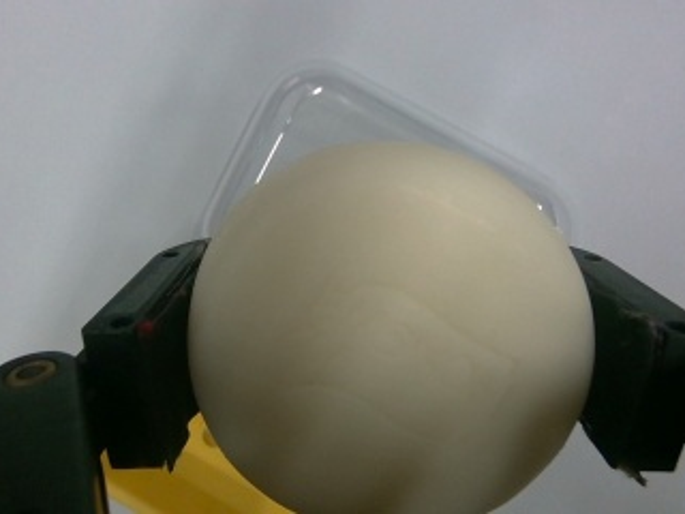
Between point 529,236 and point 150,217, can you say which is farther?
point 150,217

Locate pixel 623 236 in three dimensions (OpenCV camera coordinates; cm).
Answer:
(11.6, -0.8, 19.4)

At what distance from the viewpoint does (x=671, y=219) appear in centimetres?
19.2

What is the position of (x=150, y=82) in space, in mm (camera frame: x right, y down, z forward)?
(-86, -78, 205)

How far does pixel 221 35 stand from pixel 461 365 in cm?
18.7

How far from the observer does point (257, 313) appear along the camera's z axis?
0.233 ft

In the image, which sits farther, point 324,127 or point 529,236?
point 324,127

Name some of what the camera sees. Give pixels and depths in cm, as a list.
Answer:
- lid (300, 106): 20.0 cm
- ball (390, 330): 6.8 cm
- tray (189, 482): 21.5 cm

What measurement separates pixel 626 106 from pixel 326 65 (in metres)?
0.12

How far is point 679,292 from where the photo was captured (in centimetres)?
19.5

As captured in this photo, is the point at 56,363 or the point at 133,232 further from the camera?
the point at 133,232

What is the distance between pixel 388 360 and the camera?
0.224 feet

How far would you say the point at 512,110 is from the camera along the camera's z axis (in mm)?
192

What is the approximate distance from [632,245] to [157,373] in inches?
7.66

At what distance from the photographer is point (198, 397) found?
0.08m

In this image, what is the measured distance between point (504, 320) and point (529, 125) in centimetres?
14.8

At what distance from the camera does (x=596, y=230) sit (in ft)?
0.64

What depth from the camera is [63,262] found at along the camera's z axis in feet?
0.71
